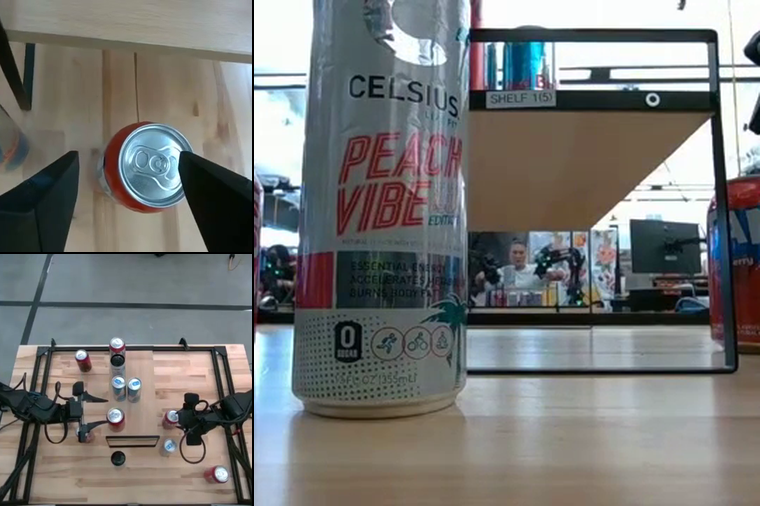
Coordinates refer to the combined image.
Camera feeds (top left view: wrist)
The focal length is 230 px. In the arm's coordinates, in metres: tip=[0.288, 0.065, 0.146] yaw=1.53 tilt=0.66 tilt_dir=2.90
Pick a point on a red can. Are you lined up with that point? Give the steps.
Red can: at (148, 175)
Going straight down, the gripper lands at: (120, 168)
Offset right in the picture ≈ 0.019 m
Offset up in the picture ≈ -0.003 m
Picture right, in the arm's axes = (cos(yaw), sin(yaw)) = (cos(1.53), sin(1.53)) = (0.041, 0.999)
Picture up, in the arm's axes = (-sin(yaw), cos(yaw)) = (-0.999, 0.041)
Move = offset right × picture right + offset up × picture up = 0.019 × (0.041, 0.999) + (-0.003) × (-0.999, 0.041) = (0.004, 0.019) m
Goal = tip + move = (0.288, 0.065) + (0.004, 0.019) = (0.292, 0.084) m
Distance to move = √(0.004² + 0.019²) = 0.019 m
Lined up (within 0.02 m)? 0.019 < 0.02, so yes
